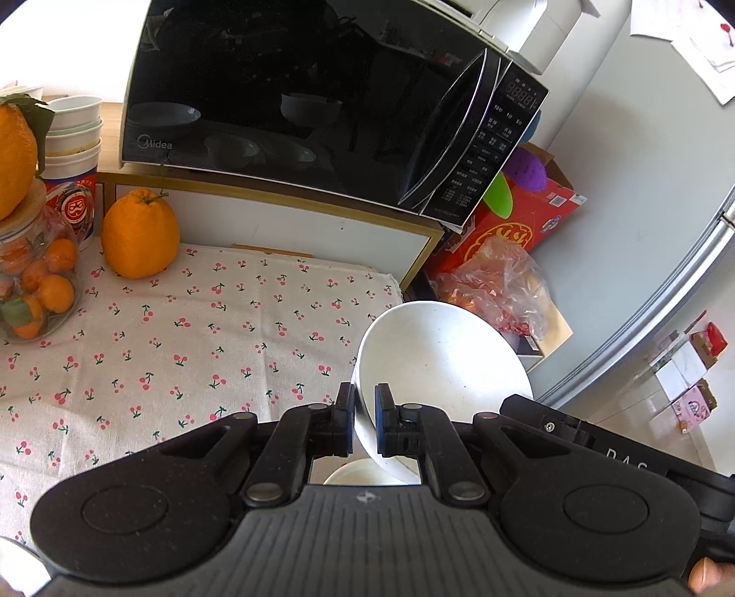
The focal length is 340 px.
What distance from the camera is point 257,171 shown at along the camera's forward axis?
29.1cm

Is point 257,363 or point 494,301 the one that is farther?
point 494,301

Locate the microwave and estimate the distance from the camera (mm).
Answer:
(294,101), 253 mm

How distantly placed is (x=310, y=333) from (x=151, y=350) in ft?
0.512

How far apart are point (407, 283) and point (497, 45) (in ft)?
1.188

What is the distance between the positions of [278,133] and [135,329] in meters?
0.215

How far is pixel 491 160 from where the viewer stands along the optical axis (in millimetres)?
338

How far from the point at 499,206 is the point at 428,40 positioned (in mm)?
262

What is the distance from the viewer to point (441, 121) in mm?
300

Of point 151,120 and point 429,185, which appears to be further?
point 429,185

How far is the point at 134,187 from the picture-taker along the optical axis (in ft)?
0.962

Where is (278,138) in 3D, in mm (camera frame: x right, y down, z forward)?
(-78, -156, 274)

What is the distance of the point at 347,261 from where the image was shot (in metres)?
0.457

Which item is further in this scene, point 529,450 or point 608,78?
point 608,78

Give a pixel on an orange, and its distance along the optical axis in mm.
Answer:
(140,234), 249 mm

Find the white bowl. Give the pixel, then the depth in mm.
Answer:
(441,358), 191 mm

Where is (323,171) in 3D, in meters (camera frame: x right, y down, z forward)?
(-0.040, -0.137, 0.313)

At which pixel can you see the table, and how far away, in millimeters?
(184, 349), 266 millimeters

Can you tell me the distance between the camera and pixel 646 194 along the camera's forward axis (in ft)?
1.436

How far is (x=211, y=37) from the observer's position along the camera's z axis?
0.602ft

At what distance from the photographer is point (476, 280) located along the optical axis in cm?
58.6
